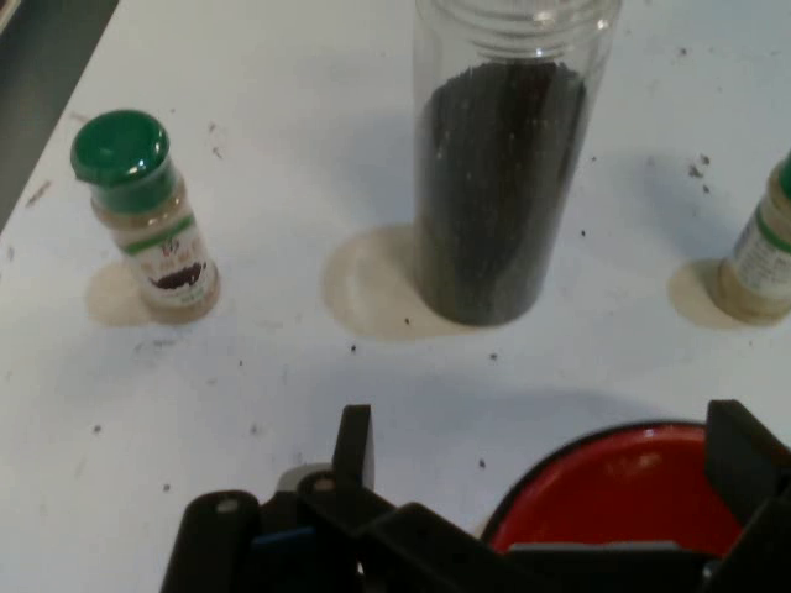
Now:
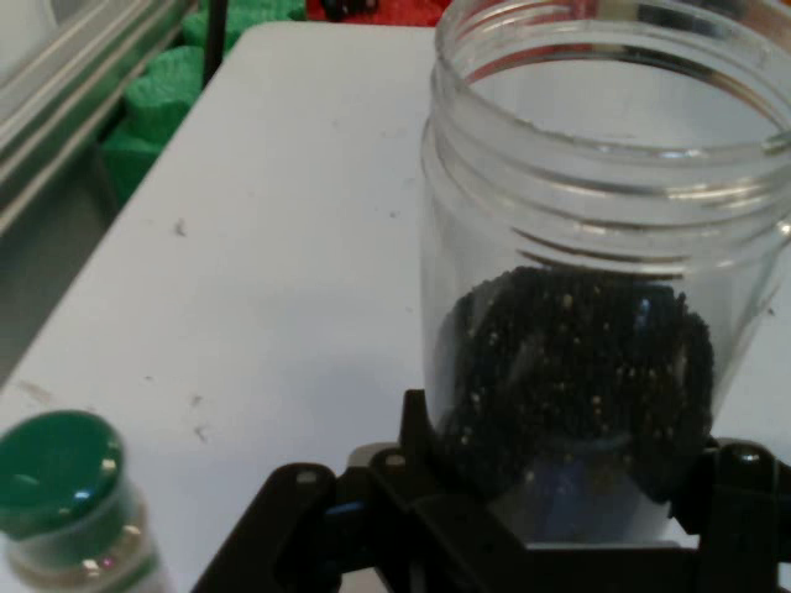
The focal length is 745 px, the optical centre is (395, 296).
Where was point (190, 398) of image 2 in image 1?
[209, 125]
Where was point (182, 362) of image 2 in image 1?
[199, 99]
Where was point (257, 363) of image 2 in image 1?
[260, 102]
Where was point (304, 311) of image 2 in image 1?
[299, 61]
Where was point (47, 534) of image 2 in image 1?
[119, 186]
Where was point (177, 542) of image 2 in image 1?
[204, 228]
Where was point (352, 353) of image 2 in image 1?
[338, 97]
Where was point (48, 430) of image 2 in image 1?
[114, 122]
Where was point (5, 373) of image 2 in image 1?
[42, 118]
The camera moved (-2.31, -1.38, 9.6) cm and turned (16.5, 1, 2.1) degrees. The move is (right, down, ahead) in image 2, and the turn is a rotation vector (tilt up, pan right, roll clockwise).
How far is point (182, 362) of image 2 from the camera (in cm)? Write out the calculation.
In image 1: (199, 99)
Lens distortion: small
With the camera's turn undone = (199, 99) rotated by (-16.5, -1, -2.1) degrees = (188, 325)
Parallax in y = 325 - 362 = -37 px
Pixels from centre = 325 - 296 = 29 px
Depth = (focal length * move down - pixels from centre * move ahead) / parallax = (745 * (-1.38) - 29 * 9.6) / (-37) = (-1028.1 - 278.4) / (-37) = -1306.5 / (-37) = 35.3 cm
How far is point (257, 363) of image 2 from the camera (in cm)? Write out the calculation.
In image 1: (260, 102)
Lens distortion: small
With the camera's turn undone = (260, 102) rotated by (-16.5, -1, -2.1) degrees = (248, 326)
Parallax in y = 326 - 363 = -37 px
Pixels from centre = 326 - 296 = 30 px
Depth = (focal length * move down - pixels from centre * move ahead) / parallax = (745 * (-1.38) - 30 * 9.6) / (-37) = (-1028.1 - 288) / (-37) = -1316.1 / (-37) = 35.6 cm
